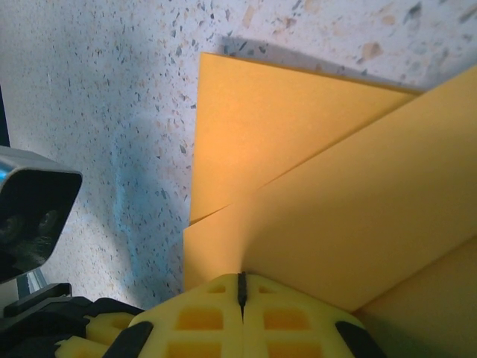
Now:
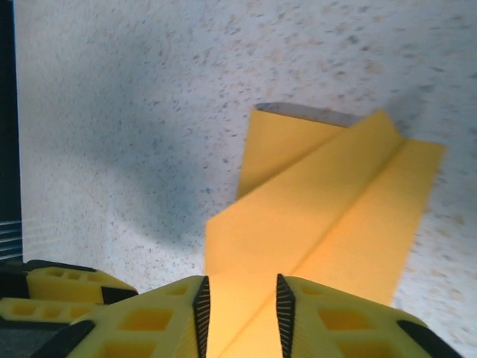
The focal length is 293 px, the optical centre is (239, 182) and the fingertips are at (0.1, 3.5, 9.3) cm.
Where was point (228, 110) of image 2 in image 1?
[183, 59]
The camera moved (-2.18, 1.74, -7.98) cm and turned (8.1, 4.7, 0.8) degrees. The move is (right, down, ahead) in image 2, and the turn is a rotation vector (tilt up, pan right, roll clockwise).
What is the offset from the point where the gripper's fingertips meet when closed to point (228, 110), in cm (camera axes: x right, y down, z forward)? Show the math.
In image 1: (183, 59)
Lens distortion: small
Without the rotation = (183, 59) rotated by (-8.1, -4.7, -0.8) degrees = (159, 104)
Disparity in x = 159 − 228 = -69 px
Pixels from centre = 159 − 239 = -80 px
Depth = (focal length × move right − pixels from centre × move ahead) / disparity = (293 × (-2.18) − (-80) × (-7.98)) / (-69) = (-638.74 − 638.4) / (-69) = -1277.14 / (-69) = 18.5 cm
Right of the camera = (x − centre x) × depth / focal length = (228 − 239) × 18.5 / 293 = -0.7 cm
Down from the camera = (y − centre y) × depth / focal length = (110 − 182) × 18.5 / 293 = -4.5 cm
From the fingertips = (right, down, depth) − fingertips = (-0.7, -4.5, 18.5) − (0.1, 3.5, 9.3) = (-0.8, -8.0, 9.2) cm
Between the fingers? no
